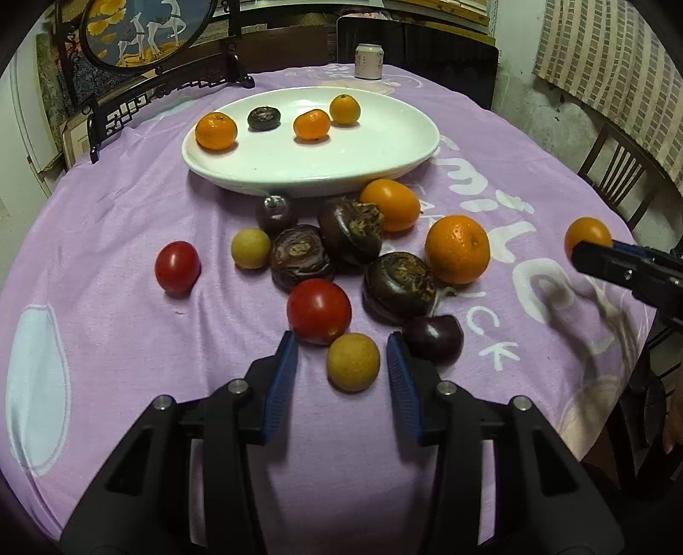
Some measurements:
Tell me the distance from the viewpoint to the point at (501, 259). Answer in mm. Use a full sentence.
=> From the viewpoint of this photo, the point at (501, 259) is 164 millimetres away.
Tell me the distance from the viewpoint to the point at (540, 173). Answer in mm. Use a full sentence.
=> From the viewpoint of this photo, the point at (540, 173) is 247 millimetres away.
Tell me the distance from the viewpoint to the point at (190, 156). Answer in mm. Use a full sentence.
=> From the viewpoint of this photo, the point at (190, 156) is 185 millimetres away.
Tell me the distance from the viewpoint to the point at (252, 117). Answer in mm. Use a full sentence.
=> From the viewpoint of this photo, the point at (252, 117) is 248 millimetres away.
